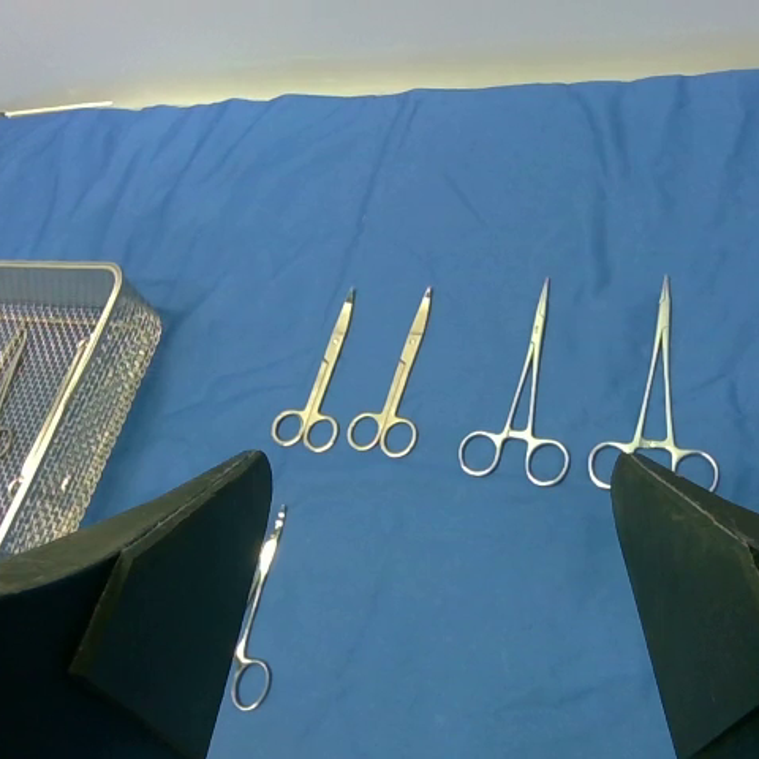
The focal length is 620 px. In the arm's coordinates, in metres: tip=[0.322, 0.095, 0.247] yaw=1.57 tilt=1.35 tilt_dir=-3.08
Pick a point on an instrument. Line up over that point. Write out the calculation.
Instrument: pixel (498, 438)
Spot straight below the gripper: (548, 597)
Error right in the image ≈ -0.025 m
Error up in the image ≈ 0.101 m
Image right, in the arm's axes = (cos(yaw), sin(yaw)) = (cos(1.57), sin(1.57)) = (0.001, 1.000)
Image up, in the arm's axes = (-sin(yaw), cos(yaw)) = (-1.000, 0.001)
Move = error right × image right + error up × image up = -0.025 × (0.001, 1.000) + 0.101 × (-1.000, 0.001) = (-0.101, -0.025) m
New position = tip + move = (0.322, 0.095) + (-0.101, -0.025) = (0.221, 0.070) m
Distance to move = √((-0.101)² + (-0.025)²) = 0.104 m
Lined up already (within 0.02 m)? 0.104 ≥ 0.02, so no
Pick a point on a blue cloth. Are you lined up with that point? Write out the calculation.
Blue cloth: pixel (449, 615)
Spot straight below the gripper: (548, 597)
Error right in the image ≈ -0.059 m
Error up in the image ≈ -0.009 m
Image right, in the arm's axes = (cos(yaw), sin(yaw)) = (cos(1.57), sin(1.57)) = (0.001, 1.000)
Image up, in the arm's axes = (-sin(yaw), cos(yaw)) = (-1.000, 0.001)
Move = error right × image right + error up × image up = -0.059 × (0.001, 1.000) + (-0.009) × (-1.000, 0.001) = (0.009, -0.059) m
New position = tip + move = (0.322, 0.095) + (0.009, -0.059) = (0.331, 0.036) m
Distance to move = √(0.009² + (-0.059)²) = 0.060 m
Lined up (within 0.02 m)? 0.060 ≥ 0.02, so no
